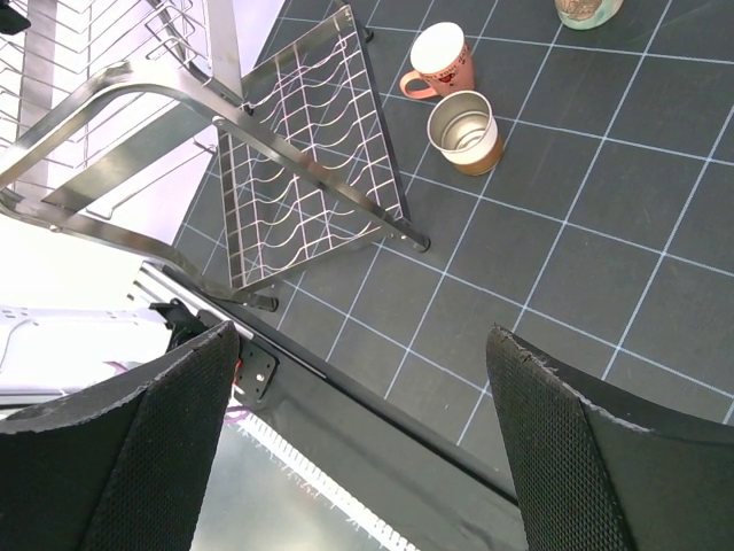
(1) Which is nearer to the camera, would you say: the spot at (299, 257) or the spot at (654, 452)? Answer in a sentence.
Solution: Pretty sure it's the spot at (654, 452).
(2) As seen in the photo, which lies farther from the camera: the spot at (205, 396) or the salmon-pink mug near (438, 59)? Answer in a sentence.
Solution: The salmon-pink mug near (438, 59), it's more distant.
(3) Say which is more distant from the camera: the spot at (516, 356) or the spot at (485, 296). Answer in a sentence.
Solution: The spot at (485, 296) is deeper.
(4) Give me the range from the camera to the spot at (482, 363). Answer in a sentence.
Solution: I'd say 53 cm.
(5) camera to the spot at (574, 53) distance pls
Tell me briefly.
Solution: 56 cm from the camera.
(6) what's the real distance the salmon-pink mug near (438, 59) to the spot at (299, 257)
Tell me briefly.
Solution: Just about 32 cm.
